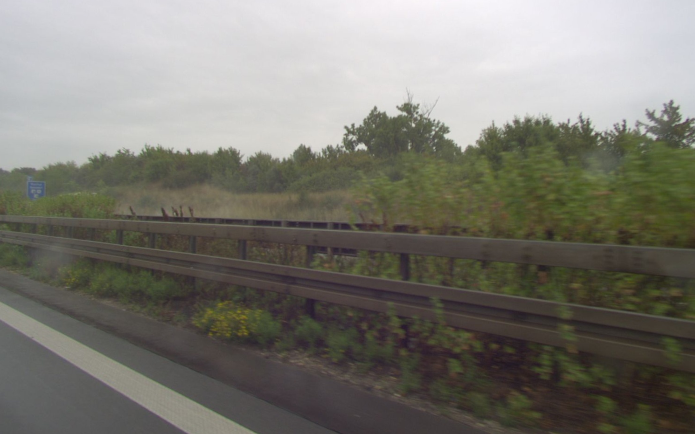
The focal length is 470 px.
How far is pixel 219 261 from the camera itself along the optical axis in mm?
10484

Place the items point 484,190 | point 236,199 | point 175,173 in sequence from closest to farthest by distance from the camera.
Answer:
point 484,190
point 236,199
point 175,173

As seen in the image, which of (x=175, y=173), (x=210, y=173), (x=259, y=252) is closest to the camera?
(x=259, y=252)

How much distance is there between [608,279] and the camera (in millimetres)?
3471

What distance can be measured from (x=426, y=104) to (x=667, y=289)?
238cm

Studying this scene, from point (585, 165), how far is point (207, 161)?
52.8m

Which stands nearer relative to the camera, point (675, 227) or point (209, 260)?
point (675, 227)

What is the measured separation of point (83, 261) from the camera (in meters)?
9.47

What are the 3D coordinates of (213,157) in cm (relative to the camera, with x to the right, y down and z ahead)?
(-2010, -869, 6915)

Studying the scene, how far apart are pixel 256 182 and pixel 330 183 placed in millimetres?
16720

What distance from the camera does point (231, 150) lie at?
72.1 m

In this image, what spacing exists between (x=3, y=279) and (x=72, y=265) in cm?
244

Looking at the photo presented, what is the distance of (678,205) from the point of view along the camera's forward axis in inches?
124

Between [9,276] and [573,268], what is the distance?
1200 centimetres

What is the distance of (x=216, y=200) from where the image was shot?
54.8 meters

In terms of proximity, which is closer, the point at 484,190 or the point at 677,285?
the point at 677,285

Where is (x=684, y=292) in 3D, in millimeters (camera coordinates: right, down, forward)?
(2271, 493, 3191)

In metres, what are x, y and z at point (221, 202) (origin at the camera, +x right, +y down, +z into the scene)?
(-15.37, -1.76, 56.53)

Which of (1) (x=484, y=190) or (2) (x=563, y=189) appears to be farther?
(1) (x=484, y=190)

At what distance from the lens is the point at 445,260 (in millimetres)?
4513

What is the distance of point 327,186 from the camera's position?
5161 cm

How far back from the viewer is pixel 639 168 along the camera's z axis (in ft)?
99.2

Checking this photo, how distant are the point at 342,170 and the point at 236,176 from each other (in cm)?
1928
